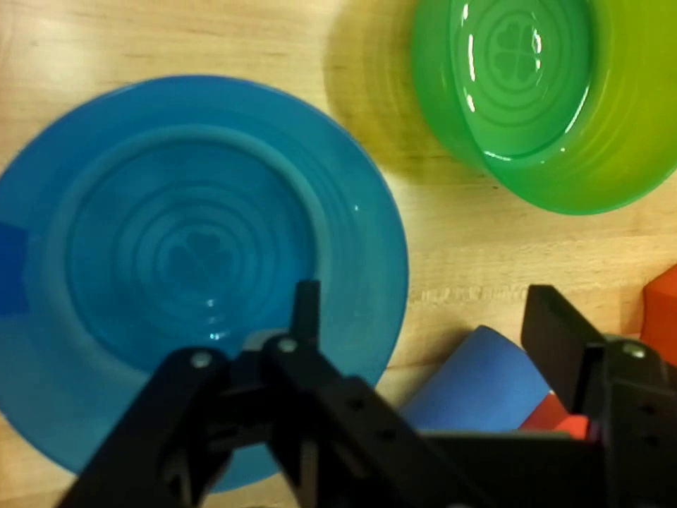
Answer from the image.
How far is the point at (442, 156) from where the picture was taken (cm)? Roughly 21.3 cm.
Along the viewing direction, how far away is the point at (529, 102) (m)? Roughly 0.217 m.
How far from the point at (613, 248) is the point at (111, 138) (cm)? Roughly 22.8 cm.
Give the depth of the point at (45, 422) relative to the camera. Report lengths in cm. Roughly 15.3 cm.
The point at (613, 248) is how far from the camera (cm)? Roughly 25.5 cm.
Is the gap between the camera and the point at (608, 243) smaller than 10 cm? No.
